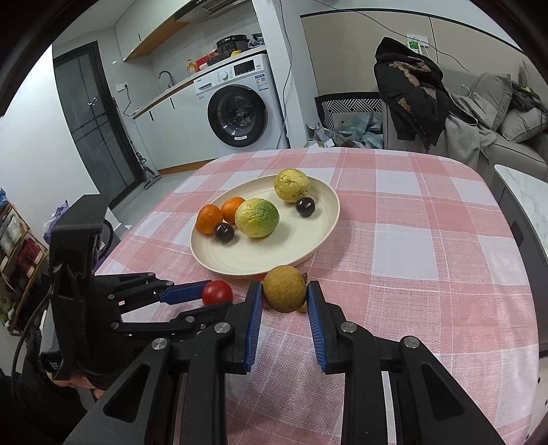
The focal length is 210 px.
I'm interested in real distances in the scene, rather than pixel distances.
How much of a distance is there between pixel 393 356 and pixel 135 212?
237.9 cm

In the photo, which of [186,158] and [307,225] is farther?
[186,158]

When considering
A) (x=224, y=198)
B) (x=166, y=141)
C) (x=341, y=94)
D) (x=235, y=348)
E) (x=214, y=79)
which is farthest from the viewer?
(x=166, y=141)

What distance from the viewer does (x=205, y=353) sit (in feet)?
0.209

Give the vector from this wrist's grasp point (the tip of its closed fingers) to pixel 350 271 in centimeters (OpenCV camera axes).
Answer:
(7.2, 0.2, 8.8)

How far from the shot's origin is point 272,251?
265mm

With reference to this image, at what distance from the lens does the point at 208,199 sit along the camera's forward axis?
41.9 cm

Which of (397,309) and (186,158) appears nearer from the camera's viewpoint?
(397,309)

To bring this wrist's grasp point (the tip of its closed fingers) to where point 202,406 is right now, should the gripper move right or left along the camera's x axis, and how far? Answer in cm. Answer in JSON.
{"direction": "left", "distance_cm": 2.4}

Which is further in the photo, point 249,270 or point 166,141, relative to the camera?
point 166,141

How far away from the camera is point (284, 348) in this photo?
172mm

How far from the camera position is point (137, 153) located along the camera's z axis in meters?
2.023

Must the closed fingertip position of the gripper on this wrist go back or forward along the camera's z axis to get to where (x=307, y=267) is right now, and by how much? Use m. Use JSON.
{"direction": "forward", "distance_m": 0.108}

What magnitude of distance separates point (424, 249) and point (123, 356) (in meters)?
0.300

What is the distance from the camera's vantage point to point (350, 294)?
0.650 feet

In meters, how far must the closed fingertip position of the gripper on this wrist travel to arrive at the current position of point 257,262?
0.131

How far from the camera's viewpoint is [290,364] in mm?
160

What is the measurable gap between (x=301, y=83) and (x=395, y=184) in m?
1.383

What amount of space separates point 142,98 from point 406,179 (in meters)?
2.977

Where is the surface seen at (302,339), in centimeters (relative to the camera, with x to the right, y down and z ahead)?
(1.7, 9.4, 17.5)

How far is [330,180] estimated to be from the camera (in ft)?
1.195

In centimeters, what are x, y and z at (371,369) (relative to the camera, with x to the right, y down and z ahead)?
(2.9, 4.4, 5.5)

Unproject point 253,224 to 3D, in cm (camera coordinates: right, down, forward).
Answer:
(-3.7, -1.5, 25.4)

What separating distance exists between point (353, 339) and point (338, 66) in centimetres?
209.0

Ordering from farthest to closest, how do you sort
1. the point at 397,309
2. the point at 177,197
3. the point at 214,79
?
the point at 214,79 → the point at 177,197 → the point at 397,309

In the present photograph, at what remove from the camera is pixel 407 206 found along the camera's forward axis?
0.893 ft

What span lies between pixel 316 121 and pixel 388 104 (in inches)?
34.45
